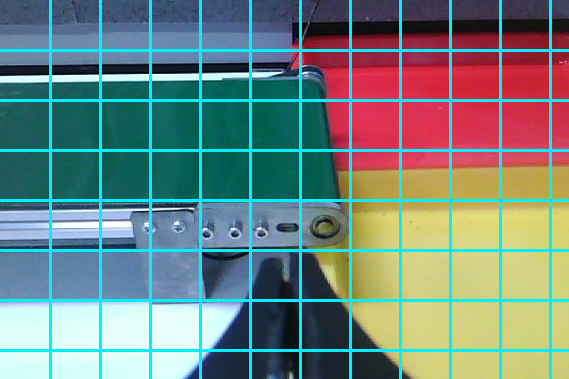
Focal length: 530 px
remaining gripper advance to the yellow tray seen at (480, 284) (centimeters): 17
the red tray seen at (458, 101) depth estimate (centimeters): 51
